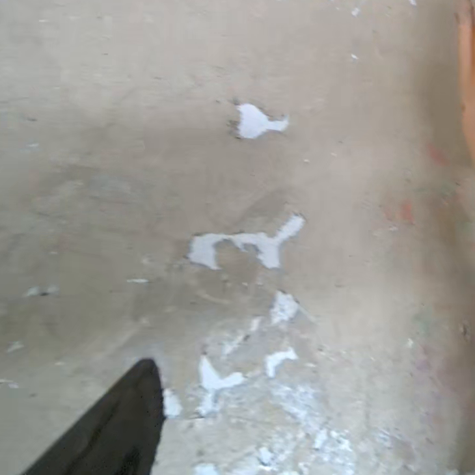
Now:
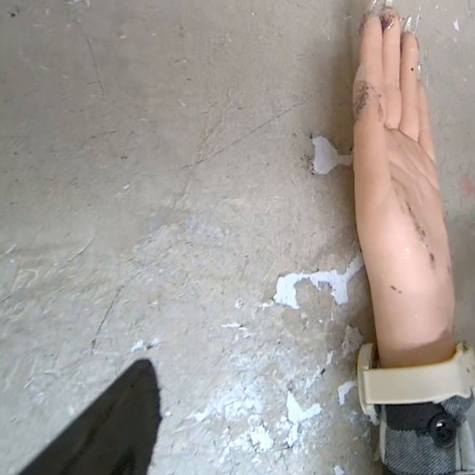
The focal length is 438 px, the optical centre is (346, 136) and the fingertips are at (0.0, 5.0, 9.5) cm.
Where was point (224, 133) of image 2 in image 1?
[139, 100]
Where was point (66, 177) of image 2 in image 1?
out of view
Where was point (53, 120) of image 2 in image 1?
out of view
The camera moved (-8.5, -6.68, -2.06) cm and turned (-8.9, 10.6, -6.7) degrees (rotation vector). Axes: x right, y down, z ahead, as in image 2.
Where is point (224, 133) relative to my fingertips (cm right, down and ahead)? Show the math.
Same point in image 1: (139, 100)
Lens distortion: small
Without the rotation = (139, 100) rotated by (8.9, -10.6, 6.7) degrees = (31, -12)
Parallax in x = 31 - 224 = -193 px
Pixels from centre = 31 - 346 = -315 px
Depth = (focal length × move right - pixels from centre × move ahead) / parallax = (438 × (-8.5) - (-315) × (-2.06)) / (-193) = (-3723 - 648.9) / (-193) = -4371.9 / (-193) = 22.7 cm
Right of the camera = (x - centre x) × depth / focal length = (224 - 346) × 22.7 / 438 = -6.3 cm
Down from the camera = (y - centre y) × depth / focal length = (133 - 136) × 22.7 / 438 = -0.2 cm
From the fingertips = (right, down, depth) - fingertips = (-6.3, -0.2, 22.7) - (0.0, 5.0, 9.5) = (-6.3, -5.2, 13.2) cm
If I closed now, would that point be between the fingertips? no
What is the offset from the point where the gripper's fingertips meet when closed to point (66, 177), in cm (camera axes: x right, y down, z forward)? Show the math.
Same point in image 1: out of view, so can't triangulate
Estimated depth ≈ 18.3 cm
Right of the camera = (x - centre x) × depth / focal length = (66 - 346) × 18.3 / 438 = -11.7 cm
Down from the camera = (y - centre y) × depth / focal length = (177 - 136) × 18.3 / 438 = 1.7 cm
From the fingertips = (right, down, depth) - fingertips = (-11.7, 1.7, 18.3) - (0.0, 5.0, 9.5) = (-11.7, -3.3, 8.8) cm
If I closed now, would that point be between the fingertips? no
